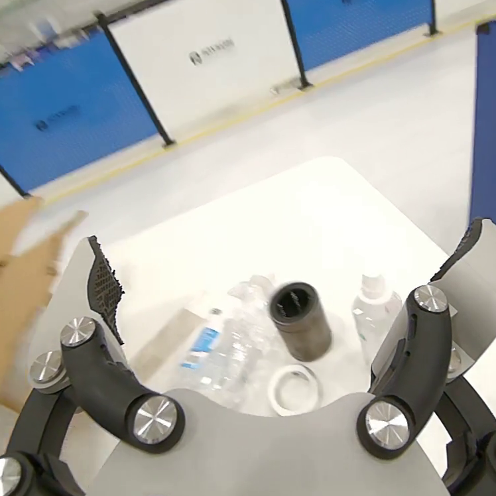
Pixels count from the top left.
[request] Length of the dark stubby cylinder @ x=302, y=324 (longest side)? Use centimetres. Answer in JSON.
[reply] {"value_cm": 8}
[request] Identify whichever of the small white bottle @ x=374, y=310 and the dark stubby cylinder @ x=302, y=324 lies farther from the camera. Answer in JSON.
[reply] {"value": "dark stubby cylinder"}
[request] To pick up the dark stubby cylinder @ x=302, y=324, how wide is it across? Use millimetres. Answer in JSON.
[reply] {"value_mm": 45}
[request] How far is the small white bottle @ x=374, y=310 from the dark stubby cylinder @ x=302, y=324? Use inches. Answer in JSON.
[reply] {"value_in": 3}
